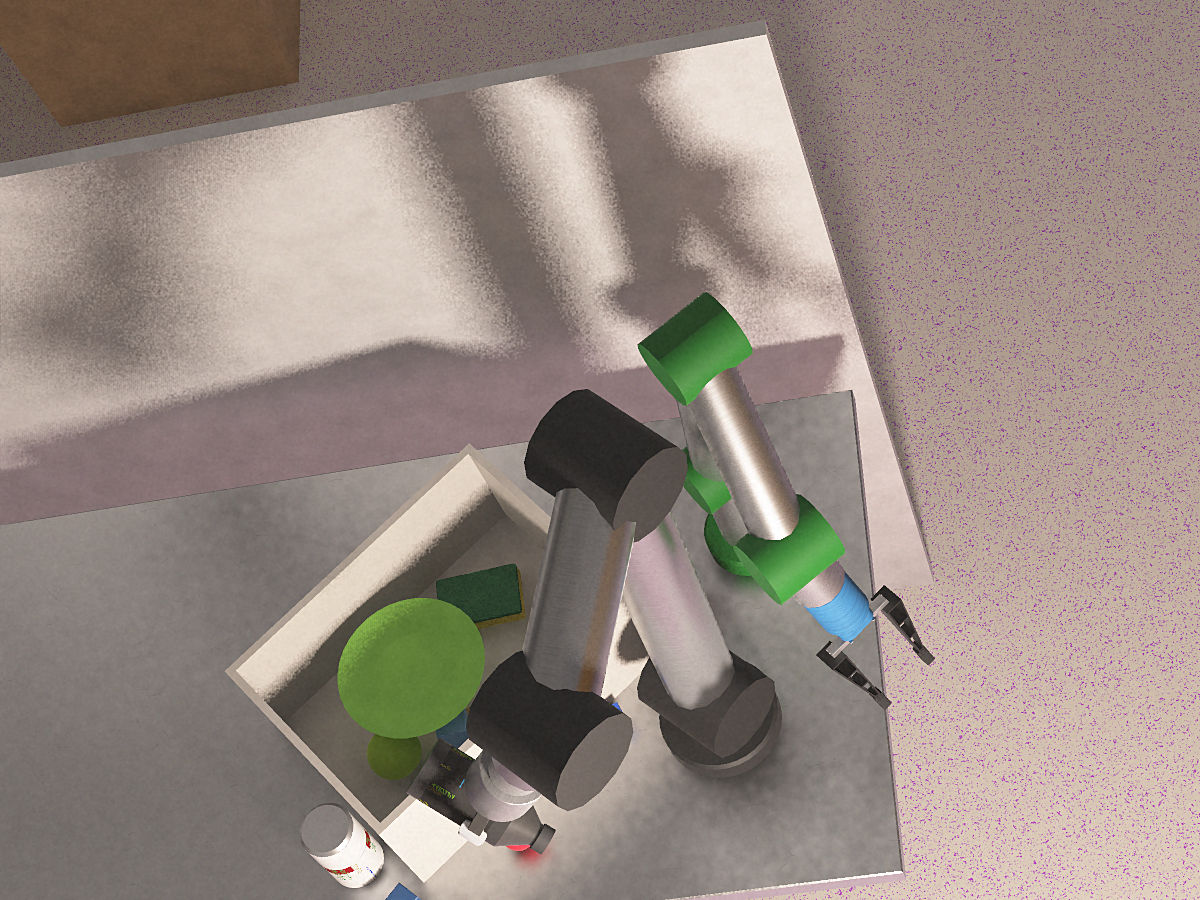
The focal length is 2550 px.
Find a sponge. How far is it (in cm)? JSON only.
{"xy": [486, 595], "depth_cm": 314.9}
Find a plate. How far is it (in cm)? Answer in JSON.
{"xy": [411, 668], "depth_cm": 306.9}
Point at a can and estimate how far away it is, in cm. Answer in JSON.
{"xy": [341, 845], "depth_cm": 293.5}
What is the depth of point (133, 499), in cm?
359.1
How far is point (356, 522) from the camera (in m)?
3.276
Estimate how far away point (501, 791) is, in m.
2.531
